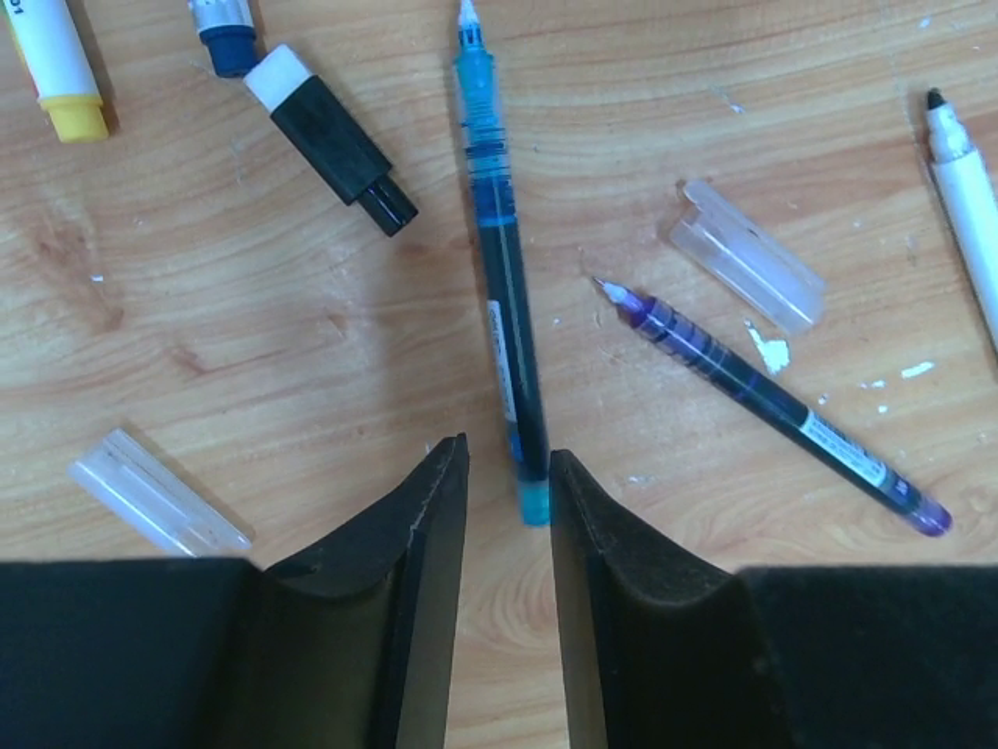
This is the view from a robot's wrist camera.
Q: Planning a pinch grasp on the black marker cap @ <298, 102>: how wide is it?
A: Just about 0.5 in.
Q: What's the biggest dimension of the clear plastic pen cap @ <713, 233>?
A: Around 1.6 in long.
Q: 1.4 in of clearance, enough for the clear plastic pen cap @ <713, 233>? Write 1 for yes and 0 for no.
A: 1
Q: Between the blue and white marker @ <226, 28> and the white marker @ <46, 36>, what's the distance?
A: It's about 1.3 in.
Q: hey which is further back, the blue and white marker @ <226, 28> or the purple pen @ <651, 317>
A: It would be the purple pen.
